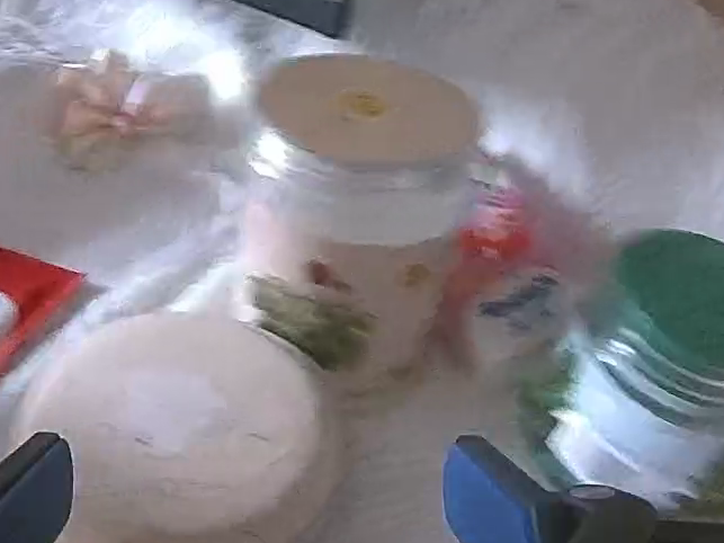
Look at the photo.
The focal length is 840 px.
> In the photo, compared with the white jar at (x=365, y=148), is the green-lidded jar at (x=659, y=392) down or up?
down
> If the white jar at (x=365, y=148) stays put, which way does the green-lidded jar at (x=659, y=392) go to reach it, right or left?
left
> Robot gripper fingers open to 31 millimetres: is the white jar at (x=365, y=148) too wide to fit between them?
yes
